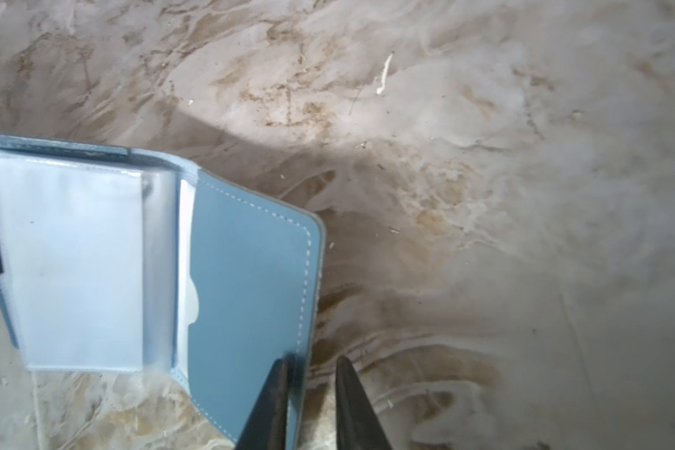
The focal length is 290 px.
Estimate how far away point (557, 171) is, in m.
0.104
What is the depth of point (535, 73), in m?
0.111
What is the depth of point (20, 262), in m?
0.117
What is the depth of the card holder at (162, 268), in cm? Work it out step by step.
Actual size ≈ 10.2 cm
Edges: (92, 371), (174, 156)
Size in pixels = √((174 − 92)² + (371 − 156)²) = 230 px
Depth = focal length × actual size ÷ size in pixels = 290 × 10.2 ÷ 230 = 12.9 cm
